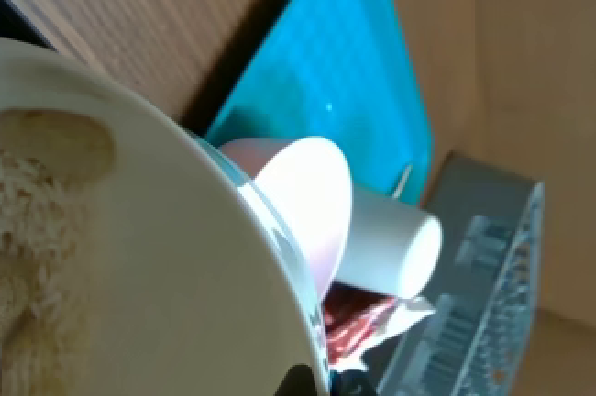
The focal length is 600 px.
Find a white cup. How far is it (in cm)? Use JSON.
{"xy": [395, 233], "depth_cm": 37.2}
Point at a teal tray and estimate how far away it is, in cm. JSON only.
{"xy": [327, 87], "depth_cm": 38.9}
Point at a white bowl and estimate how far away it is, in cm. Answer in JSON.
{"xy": [208, 316], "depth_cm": 11.8}
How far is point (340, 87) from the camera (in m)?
0.405
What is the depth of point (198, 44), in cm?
28.0
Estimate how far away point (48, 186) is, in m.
0.122
